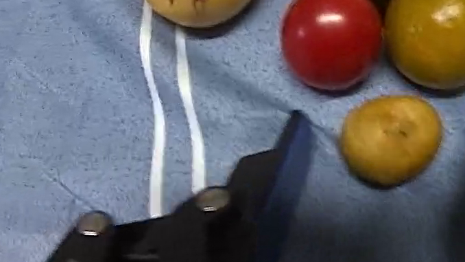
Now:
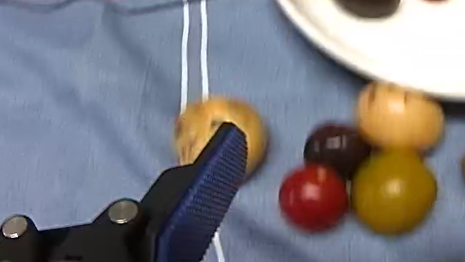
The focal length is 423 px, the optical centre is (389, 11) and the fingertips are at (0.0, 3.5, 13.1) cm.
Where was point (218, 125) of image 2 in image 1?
out of view
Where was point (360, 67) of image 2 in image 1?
out of view
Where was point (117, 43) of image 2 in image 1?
out of view
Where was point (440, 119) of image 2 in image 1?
out of view
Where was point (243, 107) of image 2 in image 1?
out of view
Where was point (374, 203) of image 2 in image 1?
[423, 33]
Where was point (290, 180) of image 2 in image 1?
[299, 6]
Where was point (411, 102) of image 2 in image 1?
out of view
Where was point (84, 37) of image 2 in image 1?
out of view
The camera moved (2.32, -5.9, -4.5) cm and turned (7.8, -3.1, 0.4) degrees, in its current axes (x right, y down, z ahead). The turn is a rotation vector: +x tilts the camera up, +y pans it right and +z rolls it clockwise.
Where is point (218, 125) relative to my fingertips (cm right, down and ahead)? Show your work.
In image 1: out of view, so can't triangulate
Depth by eye ≈ 18.0 cm
Right of the camera ≈ -8.0 cm
Down from the camera ≈ 5.3 cm
Offset = (right, down, depth) − fingertips = (-8.0, 5.3, 18.0) − (0.0, 3.5, 13.1) = (-8.0, 1.8, 4.9) cm
Is that point where the fingertips would close? no
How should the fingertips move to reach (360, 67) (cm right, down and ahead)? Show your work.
In image 1: out of view, so can't triangulate
Depth by eye ≈ 20.8 cm
Right of the camera = (x − centre x) × depth / focal length = (360 − 389) × 20.8 / 423 = -1.4 cm
Down from the camera = (y − centre y) × depth / focal length = (67 − 11) × 20.8 / 423 = 2.8 cm
Offset = (right, down, depth) − fingertips = (-1.4, 2.8, 20.8) − (0.0, 3.5, 13.1) = (-1.4, -0.7, 7.7) cm
Is that point where the fingertips would close? no
